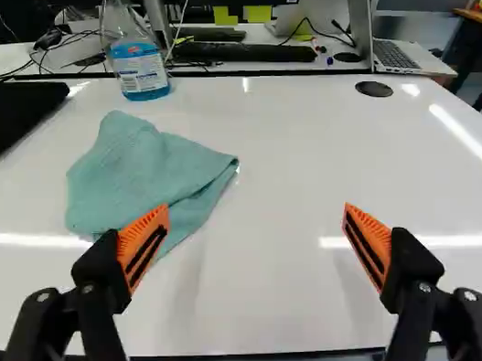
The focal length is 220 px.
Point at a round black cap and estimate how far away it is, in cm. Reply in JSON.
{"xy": [373, 90], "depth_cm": 54.5}
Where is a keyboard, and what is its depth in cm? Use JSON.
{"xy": [243, 52], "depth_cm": 66.6}
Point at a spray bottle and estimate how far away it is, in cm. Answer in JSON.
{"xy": [138, 63], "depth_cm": 46.0}
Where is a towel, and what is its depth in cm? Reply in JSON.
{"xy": [149, 175], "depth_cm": 28.9}
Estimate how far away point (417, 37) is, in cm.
211.1
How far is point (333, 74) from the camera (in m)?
0.646
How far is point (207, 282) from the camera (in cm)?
20.9
